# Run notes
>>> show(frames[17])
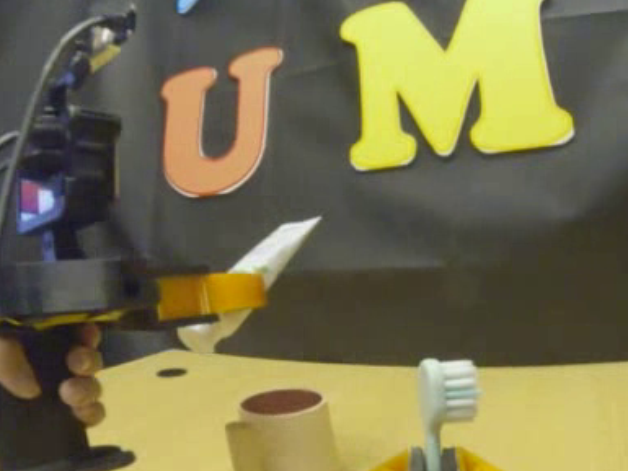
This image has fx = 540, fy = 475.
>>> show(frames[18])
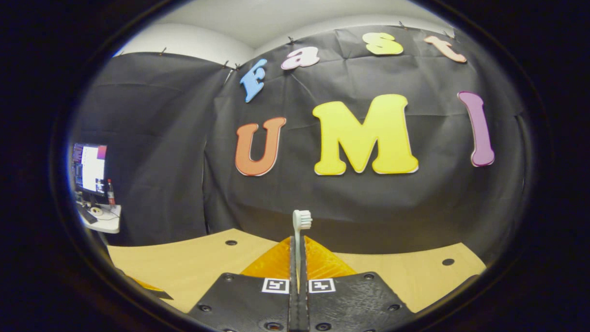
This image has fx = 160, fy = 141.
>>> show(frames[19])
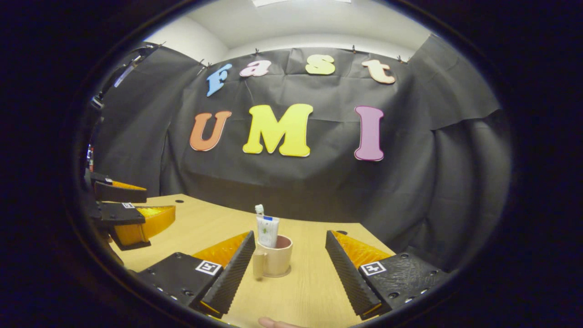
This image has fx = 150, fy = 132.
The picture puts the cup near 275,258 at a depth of two hundred nineteen millimetres.
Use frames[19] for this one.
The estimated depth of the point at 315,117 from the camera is six hundred eighty-three millimetres.
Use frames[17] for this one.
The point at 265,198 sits nine hundred fifty-two millimetres from the camera.
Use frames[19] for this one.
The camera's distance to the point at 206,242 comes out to three hundred sixteen millimetres.
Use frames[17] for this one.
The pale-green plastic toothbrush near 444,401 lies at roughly one hundred thirty-four millimetres from the camera.
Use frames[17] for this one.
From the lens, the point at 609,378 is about five hundred forty-two millimetres away.
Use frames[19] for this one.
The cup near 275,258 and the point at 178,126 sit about one thousand two hundred ninety-one millimetres from each other.
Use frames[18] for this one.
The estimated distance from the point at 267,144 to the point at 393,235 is six hundred seventy-seven millimetres.
